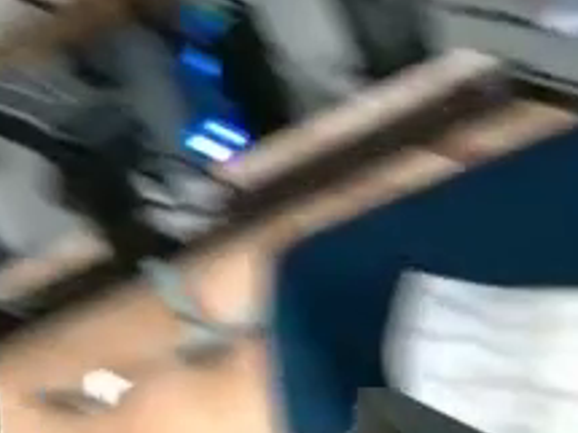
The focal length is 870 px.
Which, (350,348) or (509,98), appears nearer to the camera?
(350,348)

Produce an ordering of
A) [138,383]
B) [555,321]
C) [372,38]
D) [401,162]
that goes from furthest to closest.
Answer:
1. [372,38]
2. [401,162]
3. [138,383]
4. [555,321]

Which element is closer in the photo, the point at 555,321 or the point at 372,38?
the point at 555,321

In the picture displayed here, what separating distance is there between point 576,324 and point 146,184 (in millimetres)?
449

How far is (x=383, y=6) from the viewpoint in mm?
2750

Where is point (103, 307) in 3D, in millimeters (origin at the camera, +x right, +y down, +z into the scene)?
(-156, 77, 722)

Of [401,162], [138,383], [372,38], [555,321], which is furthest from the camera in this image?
[372,38]

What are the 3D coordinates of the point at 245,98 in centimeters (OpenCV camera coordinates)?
(-15.0, -38.0, 290.7)

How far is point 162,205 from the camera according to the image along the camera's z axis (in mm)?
785

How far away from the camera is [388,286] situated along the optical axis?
1.424 ft

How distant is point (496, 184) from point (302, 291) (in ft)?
0.331

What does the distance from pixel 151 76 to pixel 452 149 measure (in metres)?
1.758

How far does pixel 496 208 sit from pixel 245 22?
250.0 cm

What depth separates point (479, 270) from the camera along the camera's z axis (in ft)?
1.442

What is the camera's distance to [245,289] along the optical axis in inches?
26.10

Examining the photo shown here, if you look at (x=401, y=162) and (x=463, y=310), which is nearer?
(x=463, y=310)

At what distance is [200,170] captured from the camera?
2.703 feet

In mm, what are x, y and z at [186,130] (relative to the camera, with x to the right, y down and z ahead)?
(-293, -242, 2490)

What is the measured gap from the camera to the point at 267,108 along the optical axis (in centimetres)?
295.4

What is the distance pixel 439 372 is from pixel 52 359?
38.2cm

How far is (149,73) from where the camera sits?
2396 millimetres

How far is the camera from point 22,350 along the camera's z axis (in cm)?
70.7
